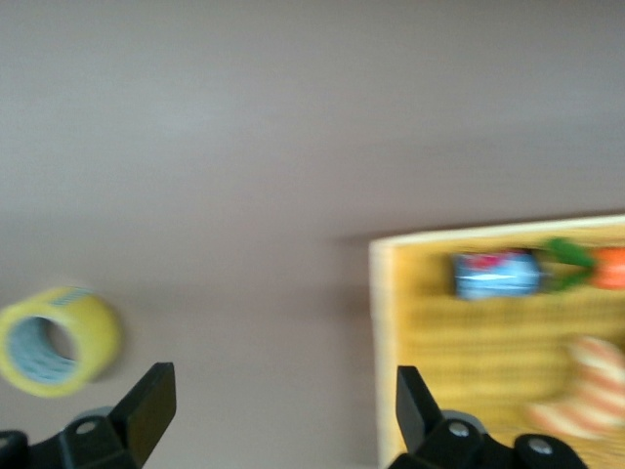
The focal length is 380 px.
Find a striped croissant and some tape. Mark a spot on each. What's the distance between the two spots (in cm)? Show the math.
Striped croissant: at (591, 410), depth ≈ 39.1 cm
Tape: at (33, 366), depth ≈ 41.4 cm
Offset across the image ≈ 60.1 cm
Depth offset = 41.4 - 39.1 = 2.3 cm
Distance = √(offset across the image² + depth offset²) = √(60.1² + 2.3²) = 60.1 cm
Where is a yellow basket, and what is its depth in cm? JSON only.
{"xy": [491, 357], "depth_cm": 41.9}
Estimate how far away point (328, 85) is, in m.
0.379
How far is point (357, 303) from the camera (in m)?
0.416
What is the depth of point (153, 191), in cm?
40.9
